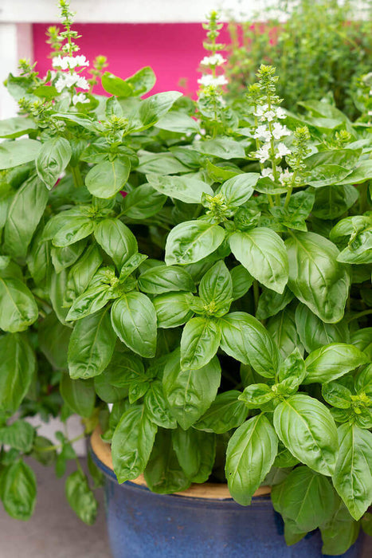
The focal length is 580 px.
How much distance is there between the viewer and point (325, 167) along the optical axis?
2.43 ft

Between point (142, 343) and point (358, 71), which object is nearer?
point (142, 343)

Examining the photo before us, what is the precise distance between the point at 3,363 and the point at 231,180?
0.46 m

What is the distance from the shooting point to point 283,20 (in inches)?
77.7

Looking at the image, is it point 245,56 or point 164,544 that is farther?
point 245,56

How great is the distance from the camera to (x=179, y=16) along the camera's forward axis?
1593 mm

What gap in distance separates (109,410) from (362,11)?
1.52 meters

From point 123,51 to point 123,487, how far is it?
1370 millimetres

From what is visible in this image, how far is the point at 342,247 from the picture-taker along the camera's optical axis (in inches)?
30.1

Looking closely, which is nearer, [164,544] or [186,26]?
[164,544]

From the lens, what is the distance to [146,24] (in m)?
1.80

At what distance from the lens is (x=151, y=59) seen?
182cm

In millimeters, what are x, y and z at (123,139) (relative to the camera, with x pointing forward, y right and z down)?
(800, -87, -193)

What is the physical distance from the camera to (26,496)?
3.52ft

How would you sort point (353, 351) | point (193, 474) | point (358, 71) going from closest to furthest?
point (353, 351), point (193, 474), point (358, 71)

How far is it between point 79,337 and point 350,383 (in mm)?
348

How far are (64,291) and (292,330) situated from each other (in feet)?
1.03

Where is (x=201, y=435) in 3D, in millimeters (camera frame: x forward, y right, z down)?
(811, 21, 219)

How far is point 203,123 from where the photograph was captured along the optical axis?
2.96 feet

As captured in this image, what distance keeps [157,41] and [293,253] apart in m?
1.31

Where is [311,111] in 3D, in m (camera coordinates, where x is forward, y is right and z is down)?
(1.03, 0.22, -0.30)

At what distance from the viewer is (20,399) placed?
0.90 m

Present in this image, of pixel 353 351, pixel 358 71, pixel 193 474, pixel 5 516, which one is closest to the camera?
pixel 353 351
